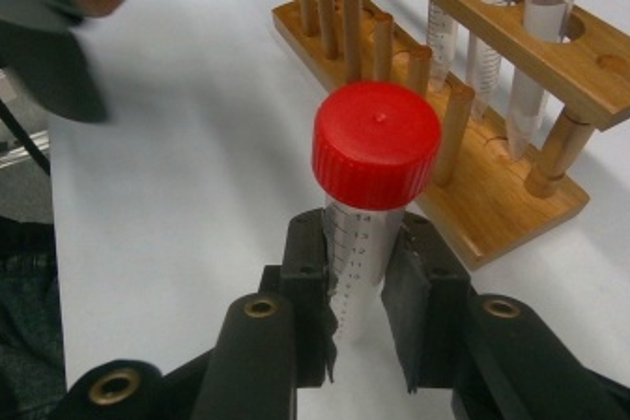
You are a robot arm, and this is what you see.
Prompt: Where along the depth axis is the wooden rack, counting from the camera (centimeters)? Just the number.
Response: 19.9

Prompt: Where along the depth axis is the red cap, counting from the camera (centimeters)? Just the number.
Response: 5.3

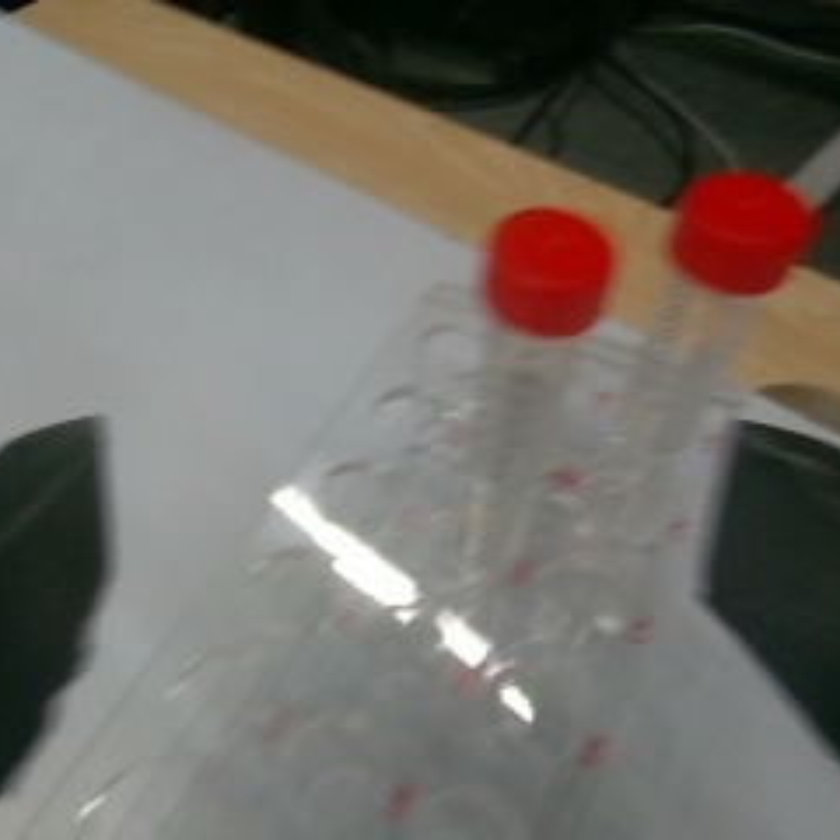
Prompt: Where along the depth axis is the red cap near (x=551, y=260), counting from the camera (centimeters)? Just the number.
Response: 11.7

